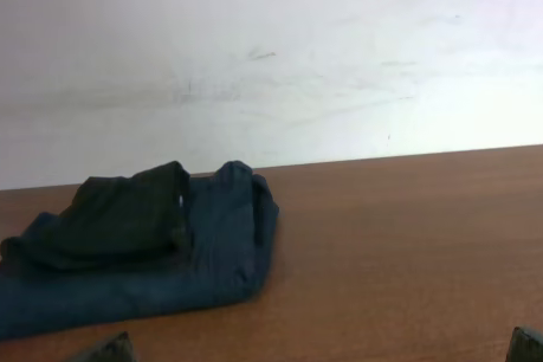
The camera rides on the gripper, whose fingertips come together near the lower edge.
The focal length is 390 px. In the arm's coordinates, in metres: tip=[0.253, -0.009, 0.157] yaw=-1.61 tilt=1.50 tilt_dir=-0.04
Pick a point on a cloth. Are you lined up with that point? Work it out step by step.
Cloth: at (17, 302)
Spot straight below the gripper: below the image
Offset right in the image ≈ -0.267 m
Offset up in the image ≈ 0.175 m
Image right, in the arm's axes = (cos(yaw), sin(yaw)) = (cos(-1.61), sin(-1.61)) = (-0.039, -0.999)
Image up, in the arm's axes = (-sin(yaw), cos(yaw)) = (0.999, -0.039)
Move = offset right · image right + offset up · image up = -0.267 · (-0.039, -0.999) + 0.175 · (0.999, -0.039) = (0.185, 0.260) m
Goal = tip + move = (0.253, -0.009) + (0.185, 0.260) = (0.438, 0.251) m
Distance to move = √(0.185² + 0.260²) = 0.319 m
Lined up (within 0.02 m)? 0.319 ≥ 0.02, so no
